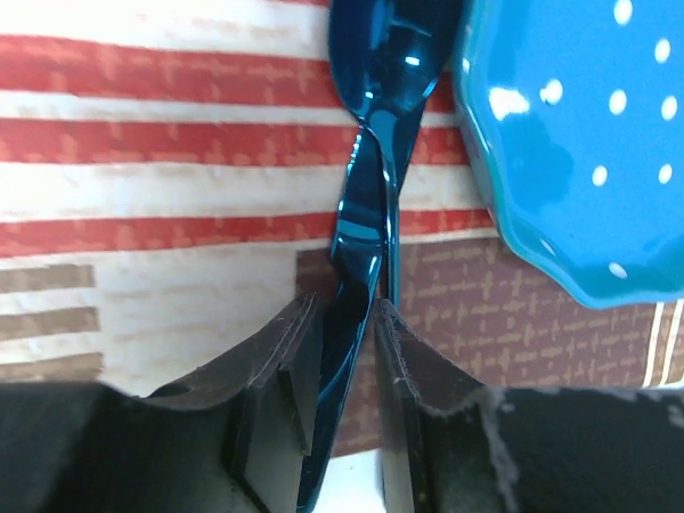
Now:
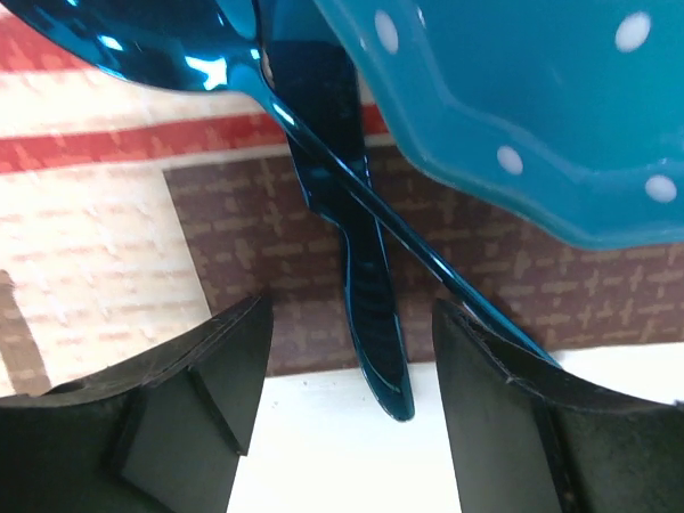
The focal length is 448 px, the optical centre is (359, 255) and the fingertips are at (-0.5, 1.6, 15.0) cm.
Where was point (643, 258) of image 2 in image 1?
[598, 326]
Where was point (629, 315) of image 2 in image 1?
[593, 372]
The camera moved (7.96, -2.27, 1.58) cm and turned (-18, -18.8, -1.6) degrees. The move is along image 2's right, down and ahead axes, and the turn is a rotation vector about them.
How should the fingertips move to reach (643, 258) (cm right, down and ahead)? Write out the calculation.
In image 1: (598, 326)
Lens distortion: small
Without the rotation = (598, 326) rotated by (18, 18.8, 1.6) degrees = (835, 194)
Shift in x = 835 - 643 = 192 px
Pixels from centre = 835 - 359 = 476 px
Depth = (focal length * move right - pixels from centre * move ahead) / shift = (448 * 7.96 - 476 * 1.58) / 192 = (3566.08 - 752.08) / 192 = 2814 / 192 = 14.7 cm
Right of the camera = (x - centre x) * depth / focal length = (643 - 359) * 14.7 / 448 = 9.3 cm
Down from the camera = (y - centre y) * depth / focal length = (258 - 255) * 14.7 / 448 = 0.1 cm
From the fingertips = (right, down, depth) - fingertips = (9.3, 0.1, 14.7) - (-0.5, 1.6, 15.0) = (9.8, -1.5, -0.3) cm
Between the fingers? no
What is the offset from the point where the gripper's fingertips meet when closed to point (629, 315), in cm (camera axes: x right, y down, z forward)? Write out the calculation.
In image 1: (593, 372)
Lens distortion: small
Without the rotation = (593, 372) rotated by (18, 18.8, 1.6) degrees = (810, 250)
Shift in x = 810 - 629 = 181 px
Pixels from centre = 810 - 359 = 451 px
Depth = (focal length * move right - pixels from centre * move ahead) / shift = (448 * 7.96 - 451 * 1.58) / 181 = (3566.08 - 712.58) / 181 = 2853.5 / 181 = 15.8 cm
Right of the camera ~ 9.7 cm
Down from the camera ~ 2.1 cm
From the fingertips = (right, down, depth) - fingertips = (9.7, 2.1, 15.8) - (-0.5, 1.6, 15.0) = (10.2, 0.5, 0.8) cm
Between the fingers? no
